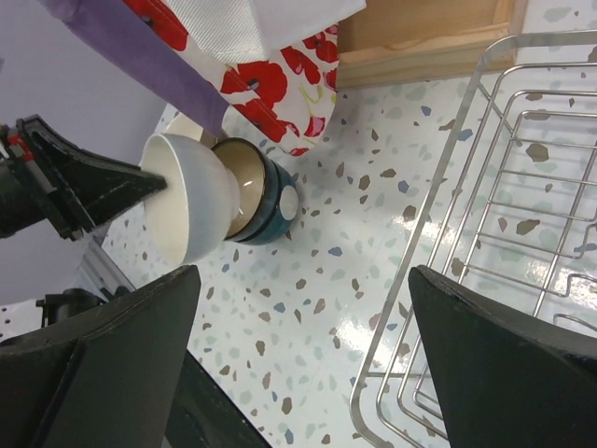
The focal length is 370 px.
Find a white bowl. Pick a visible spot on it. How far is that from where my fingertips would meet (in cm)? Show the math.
Where the fingertips would meet: at (302, 274), depth ≈ 14.9 cm
White bowl: at (189, 217), depth ≈ 28.2 cm
Ahead = object depth - fingertip depth = 28.2 - 14.9 = 13.3 cm
Right of the fingertips ≈ -8.8 cm
Down from the fingertips ≈ -2.8 cm
Straight-line distance = √(ahead² + right² + down²) = √(13.3² + (-8.8)² + (-2.8)²) = 16.2 cm
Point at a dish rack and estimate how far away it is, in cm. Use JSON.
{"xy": [505, 224], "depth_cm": 33.5}
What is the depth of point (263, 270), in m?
0.494
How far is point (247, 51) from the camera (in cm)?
16.9
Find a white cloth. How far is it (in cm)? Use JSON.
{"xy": [237, 32], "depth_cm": 16.3}
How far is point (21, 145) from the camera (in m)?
0.271
